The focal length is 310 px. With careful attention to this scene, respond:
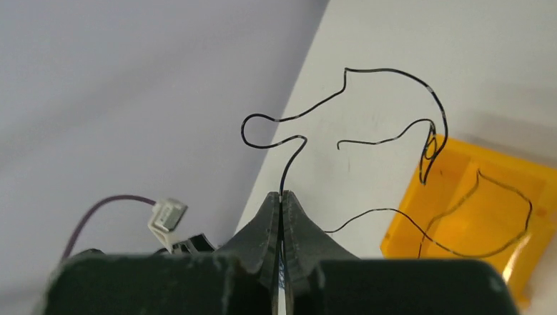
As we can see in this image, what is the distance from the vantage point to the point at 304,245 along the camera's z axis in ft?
0.265

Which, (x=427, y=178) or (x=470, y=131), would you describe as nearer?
(x=427, y=178)

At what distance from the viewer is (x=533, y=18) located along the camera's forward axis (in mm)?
336

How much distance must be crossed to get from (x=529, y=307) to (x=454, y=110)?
22.8 cm

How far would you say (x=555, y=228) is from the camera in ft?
0.867

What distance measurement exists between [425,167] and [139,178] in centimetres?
58.7

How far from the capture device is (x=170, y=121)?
667 mm

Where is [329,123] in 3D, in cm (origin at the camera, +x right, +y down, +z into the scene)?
(9.7, -6.3, 58.1)

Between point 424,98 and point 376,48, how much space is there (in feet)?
0.475

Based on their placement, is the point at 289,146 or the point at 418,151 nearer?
the point at 418,151

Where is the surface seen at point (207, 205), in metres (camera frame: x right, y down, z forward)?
(-0.178, 0.121, 0.783)

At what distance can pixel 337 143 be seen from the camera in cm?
55.2

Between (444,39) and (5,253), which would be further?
(5,253)

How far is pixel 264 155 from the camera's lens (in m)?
0.797

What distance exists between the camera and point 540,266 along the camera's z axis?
0.286 meters

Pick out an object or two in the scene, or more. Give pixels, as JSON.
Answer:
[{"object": "thin black cable", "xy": [344, 81]}]

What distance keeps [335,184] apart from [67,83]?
514mm

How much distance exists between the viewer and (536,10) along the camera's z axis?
33.5cm
